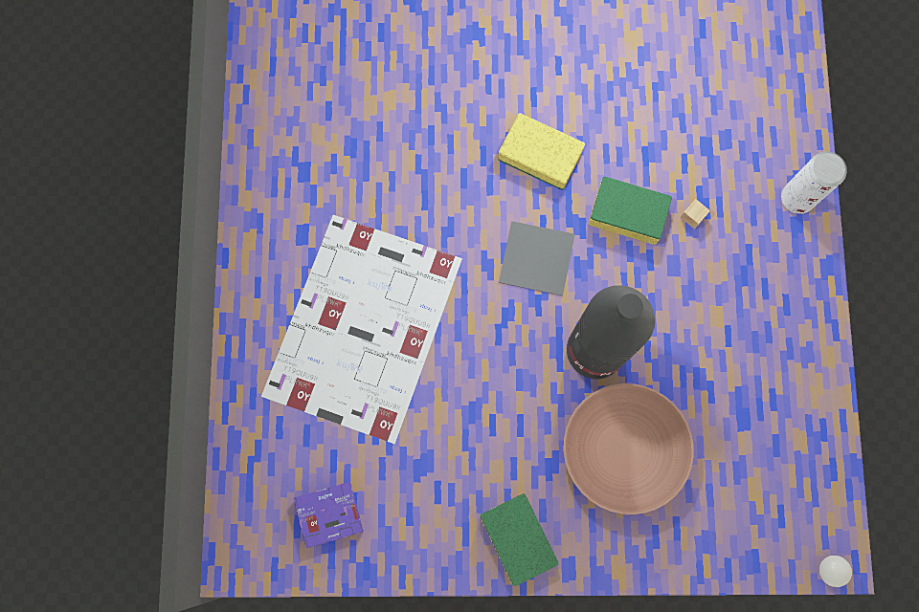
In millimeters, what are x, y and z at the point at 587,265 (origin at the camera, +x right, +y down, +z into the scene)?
(194, -62, 1506)

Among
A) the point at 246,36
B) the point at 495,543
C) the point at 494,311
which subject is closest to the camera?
the point at 495,543

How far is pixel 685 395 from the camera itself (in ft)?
4.804

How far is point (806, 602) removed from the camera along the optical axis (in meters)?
2.280

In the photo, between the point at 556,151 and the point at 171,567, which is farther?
the point at 556,151

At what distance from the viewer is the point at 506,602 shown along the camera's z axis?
228.1 centimetres

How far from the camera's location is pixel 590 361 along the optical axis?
1.356 m

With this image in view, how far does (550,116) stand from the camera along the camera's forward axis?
1.557 meters

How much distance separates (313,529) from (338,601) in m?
0.960

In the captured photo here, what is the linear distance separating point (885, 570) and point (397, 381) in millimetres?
1446

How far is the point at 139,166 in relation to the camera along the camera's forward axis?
2.506 meters

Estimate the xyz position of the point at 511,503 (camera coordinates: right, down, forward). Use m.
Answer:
(0.074, 0.279, 1.402)

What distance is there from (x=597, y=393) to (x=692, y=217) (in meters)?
0.309

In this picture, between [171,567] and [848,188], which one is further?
[848,188]

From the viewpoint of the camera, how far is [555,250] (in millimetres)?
1509

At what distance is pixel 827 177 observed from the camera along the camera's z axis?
139.4cm

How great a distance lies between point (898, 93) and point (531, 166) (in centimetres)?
149.1

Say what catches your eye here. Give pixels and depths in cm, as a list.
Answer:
- tile (536,258): 150.6 cm
- sponge (519,539): 139.2 cm
